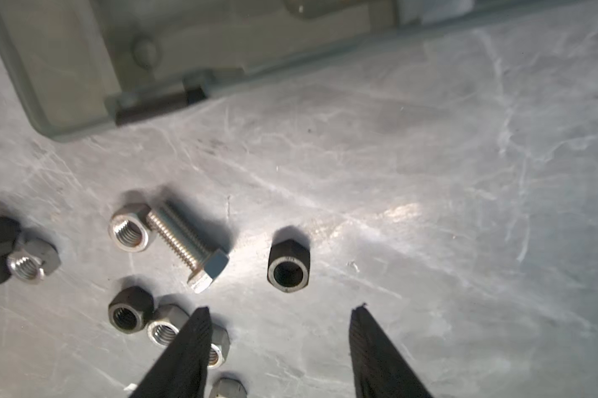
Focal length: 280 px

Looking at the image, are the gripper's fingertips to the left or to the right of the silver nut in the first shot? right
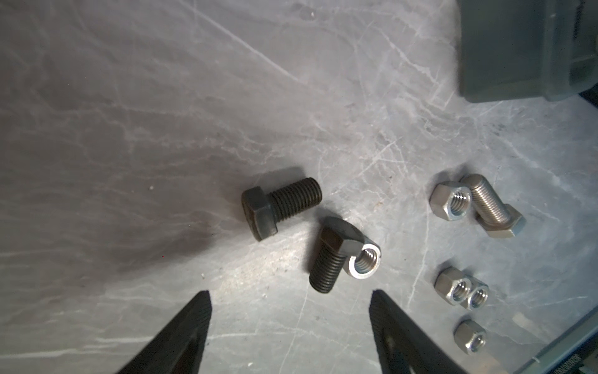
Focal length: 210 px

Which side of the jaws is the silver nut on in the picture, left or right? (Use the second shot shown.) right
